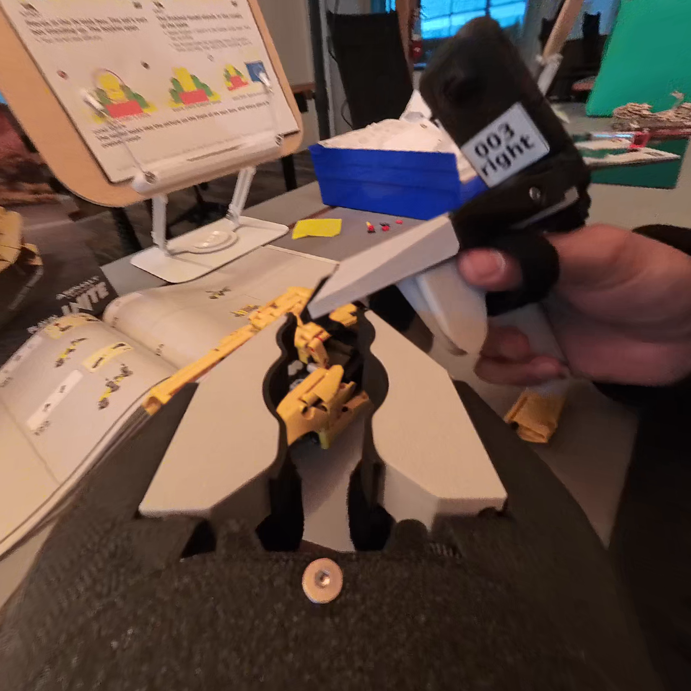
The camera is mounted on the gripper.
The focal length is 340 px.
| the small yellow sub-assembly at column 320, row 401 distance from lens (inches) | 9.0 |
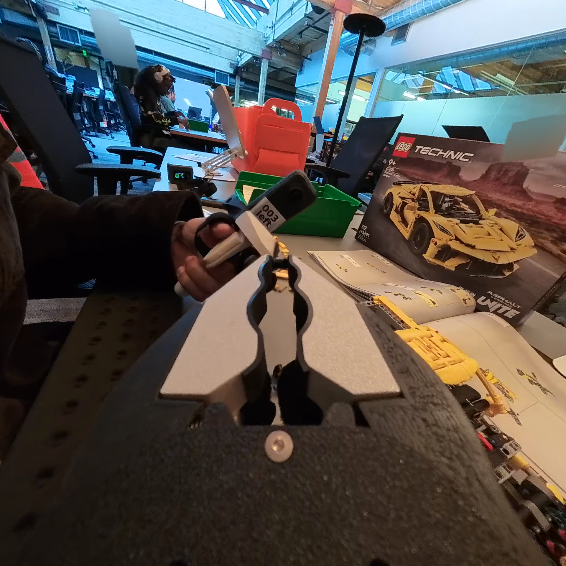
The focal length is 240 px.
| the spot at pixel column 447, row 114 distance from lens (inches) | 153.5 |
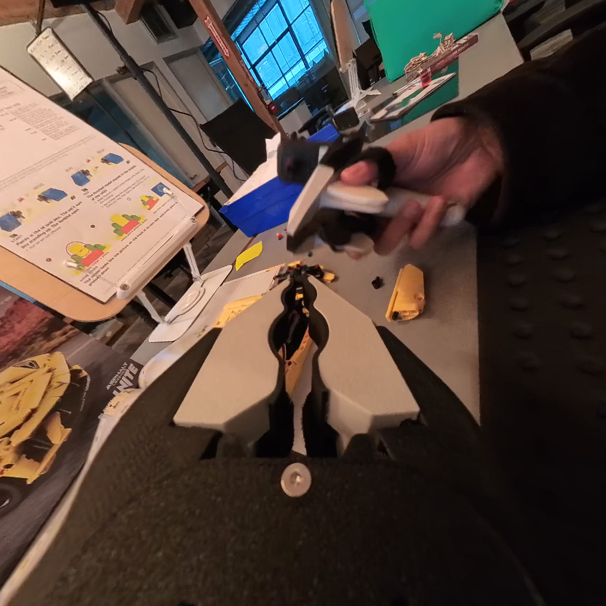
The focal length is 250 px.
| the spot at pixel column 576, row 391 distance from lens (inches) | 5.0 |
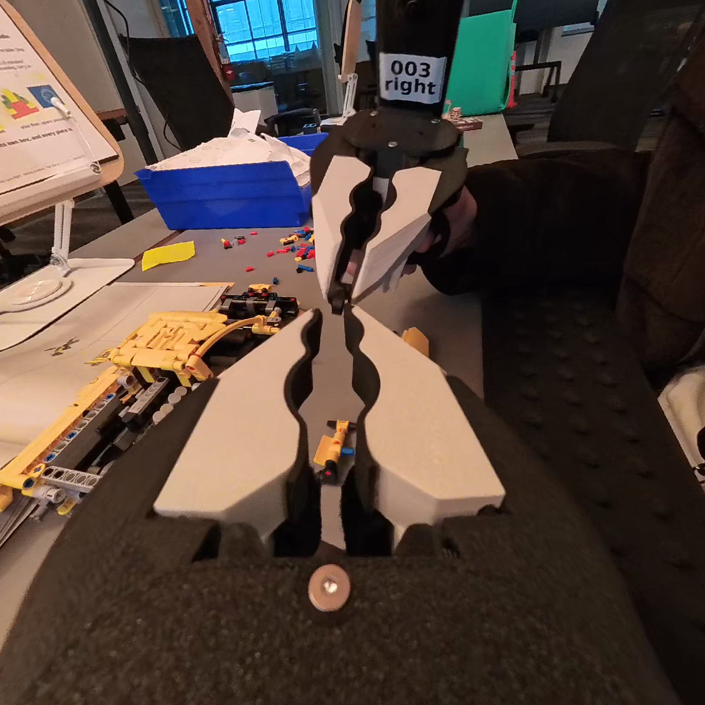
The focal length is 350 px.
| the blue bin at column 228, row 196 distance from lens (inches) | 21.7 |
